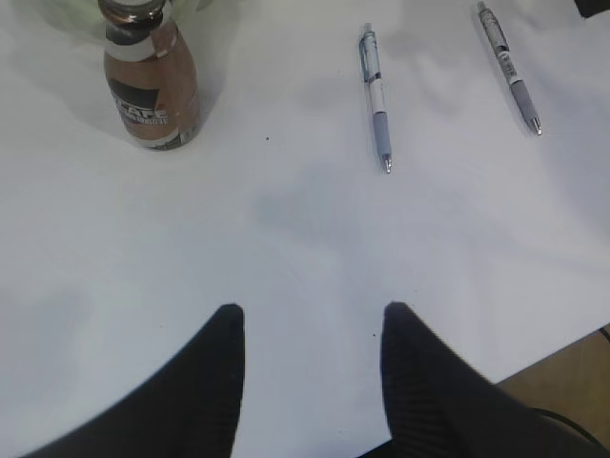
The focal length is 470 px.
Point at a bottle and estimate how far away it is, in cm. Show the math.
Position in the image: (151, 75)
Edges: (106, 77), (195, 68)
Span in pixels = √((195 - 106)² + (77 - 68)²) = 89 px
Real span ≈ 5.5 cm
Depth = focal length × real span / span in pixels = 470 × 5.5 / 89 = 29.0 cm
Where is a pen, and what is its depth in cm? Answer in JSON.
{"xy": [369, 57], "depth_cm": 42.3}
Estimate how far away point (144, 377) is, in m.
0.320
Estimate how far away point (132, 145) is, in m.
0.369
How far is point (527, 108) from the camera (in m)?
0.438
